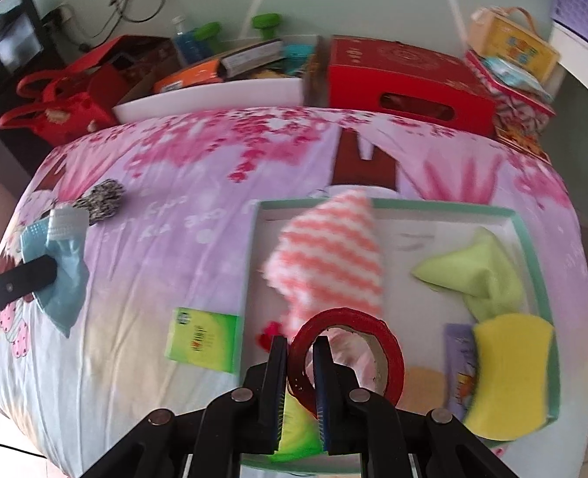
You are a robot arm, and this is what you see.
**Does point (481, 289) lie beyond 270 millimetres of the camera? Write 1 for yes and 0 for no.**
0

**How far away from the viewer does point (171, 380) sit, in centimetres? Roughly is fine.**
20 centimetres.

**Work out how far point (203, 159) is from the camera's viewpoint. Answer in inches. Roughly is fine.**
14 inches.

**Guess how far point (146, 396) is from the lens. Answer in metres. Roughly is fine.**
0.19 metres.

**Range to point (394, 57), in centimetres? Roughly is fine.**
43 centimetres.

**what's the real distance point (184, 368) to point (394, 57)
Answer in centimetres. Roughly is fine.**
61 centimetres.

